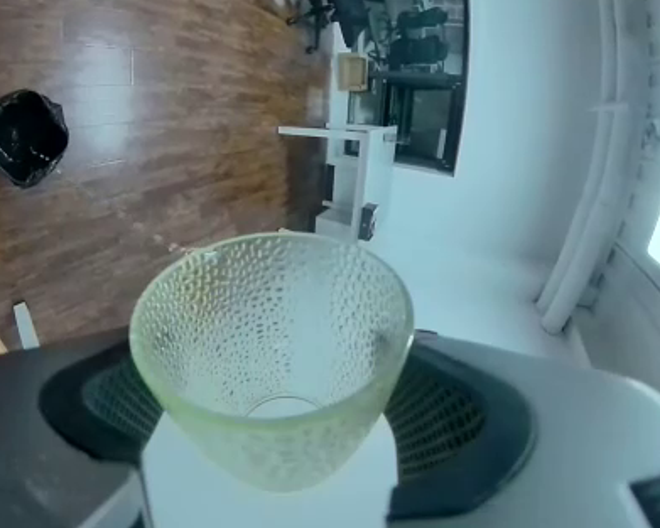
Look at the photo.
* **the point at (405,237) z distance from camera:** 2.6 m
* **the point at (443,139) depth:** 2.2 m
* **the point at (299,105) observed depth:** 1.8 m
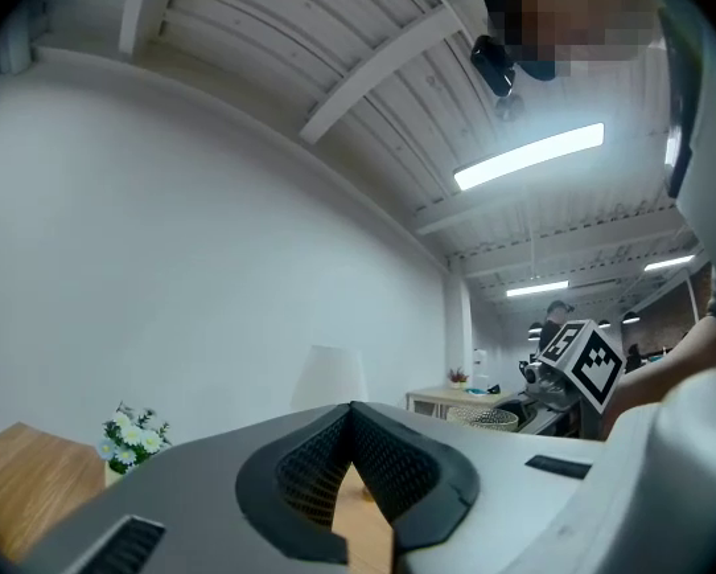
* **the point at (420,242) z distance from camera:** 2.2 m
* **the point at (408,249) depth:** 2.2 m
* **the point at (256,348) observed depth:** 0.9 m
